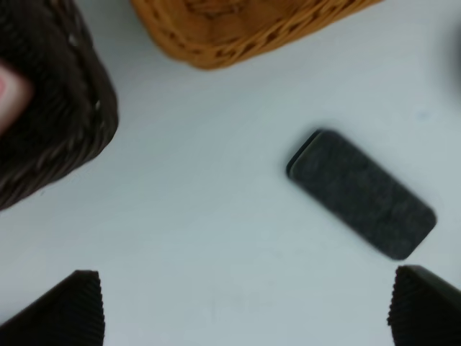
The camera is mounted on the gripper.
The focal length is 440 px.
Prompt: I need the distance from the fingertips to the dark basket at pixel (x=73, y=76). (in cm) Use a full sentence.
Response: The gap between the jaw tips and the dark basket at pixel (x=73, y=76) is about 13.8 cm.

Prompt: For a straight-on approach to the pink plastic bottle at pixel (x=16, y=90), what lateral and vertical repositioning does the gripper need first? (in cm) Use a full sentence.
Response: In the wrist camera view, aligning the jaws with the pink plastic bottle at pixel (x=16, y=90) takes a move of 12.7 cm to the left and 2.2 cm up.

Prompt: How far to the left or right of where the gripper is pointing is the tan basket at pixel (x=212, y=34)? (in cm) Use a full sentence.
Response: Measured left/right from the fingertips, the tan basket at pixel (x=212, y=34) sits 1.6 cm to the left.

